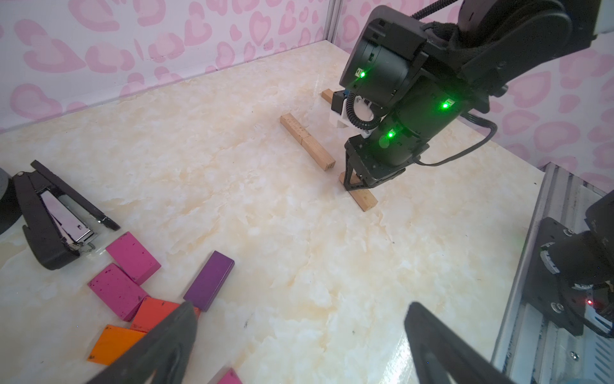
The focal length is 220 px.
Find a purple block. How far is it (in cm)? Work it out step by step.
Pixel: (209, 280)
Edge pixels: (198, 273), (220, 287)
Size in the image = √((220 - 198)² + (287 - 273)²) = 26 px
True size ≈ 3.1 cm
Depth = focal length · true size / size in the image = 220 · 3.1 / 26 = 26.2 cm
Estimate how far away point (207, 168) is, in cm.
36.7
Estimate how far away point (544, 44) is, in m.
0.142
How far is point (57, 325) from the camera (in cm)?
22.6
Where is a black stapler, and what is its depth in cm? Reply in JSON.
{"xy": [56, 212], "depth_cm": 26.7}
